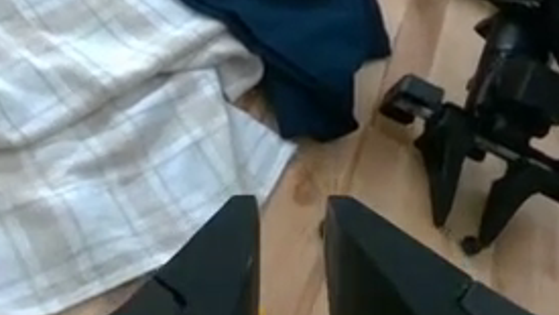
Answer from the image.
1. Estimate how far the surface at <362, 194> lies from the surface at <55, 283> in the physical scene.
Roughly 24.2cm
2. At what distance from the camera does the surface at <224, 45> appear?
Roughly 49.9cm
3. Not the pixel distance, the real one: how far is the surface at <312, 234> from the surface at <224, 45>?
Roughly 15.7cm
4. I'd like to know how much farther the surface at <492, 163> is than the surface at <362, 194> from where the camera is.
Roughly 9.0cm
